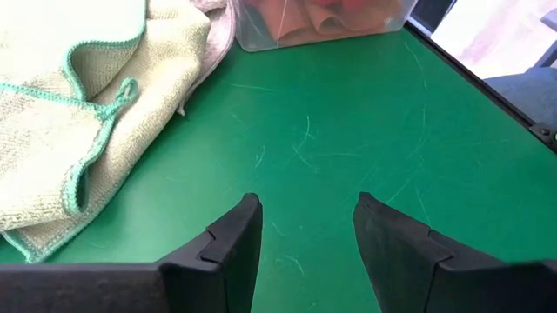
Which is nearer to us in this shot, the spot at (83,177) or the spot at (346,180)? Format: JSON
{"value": "spot at (83,177)"}

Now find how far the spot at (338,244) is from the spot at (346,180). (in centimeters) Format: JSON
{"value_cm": 5.1}

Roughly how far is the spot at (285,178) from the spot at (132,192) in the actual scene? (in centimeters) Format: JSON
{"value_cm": 10.4}

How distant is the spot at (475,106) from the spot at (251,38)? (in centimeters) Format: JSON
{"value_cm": 23.2}

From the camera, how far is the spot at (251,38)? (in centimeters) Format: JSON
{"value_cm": 27.7}

